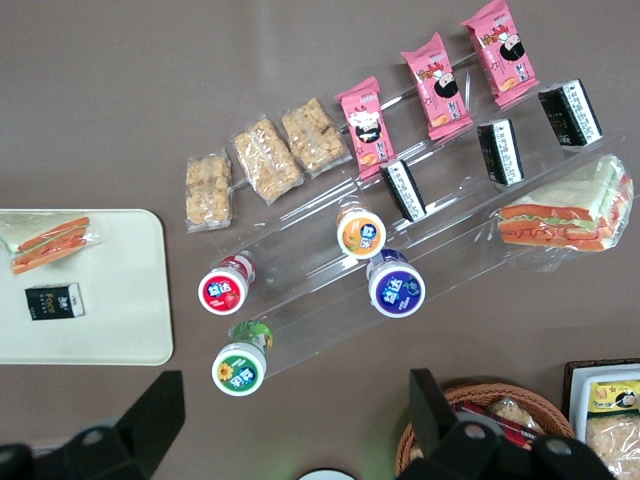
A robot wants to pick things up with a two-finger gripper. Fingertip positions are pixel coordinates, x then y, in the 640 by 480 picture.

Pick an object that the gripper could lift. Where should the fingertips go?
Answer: [[404, 106], [461, 77]]

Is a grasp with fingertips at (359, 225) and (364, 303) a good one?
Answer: No

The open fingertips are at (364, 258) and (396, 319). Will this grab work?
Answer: Yes

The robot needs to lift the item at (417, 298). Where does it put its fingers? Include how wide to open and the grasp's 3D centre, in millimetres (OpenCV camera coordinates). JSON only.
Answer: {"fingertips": [[361, 297], [425, 266]], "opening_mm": 75, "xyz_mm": [73, 44, 411]}

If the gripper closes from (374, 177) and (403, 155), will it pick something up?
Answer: Yes

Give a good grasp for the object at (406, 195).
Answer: [[382, 198], [419, 179]]

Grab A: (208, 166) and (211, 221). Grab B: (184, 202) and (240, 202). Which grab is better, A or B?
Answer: B

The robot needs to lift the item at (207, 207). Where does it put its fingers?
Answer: [[181, 196], [239, 195]]

